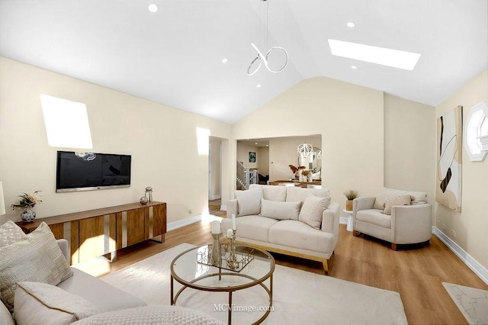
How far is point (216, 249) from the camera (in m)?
2.156
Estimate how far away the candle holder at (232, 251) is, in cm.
216.2
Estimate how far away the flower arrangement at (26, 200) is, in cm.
254.1
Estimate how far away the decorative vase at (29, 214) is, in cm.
250.1
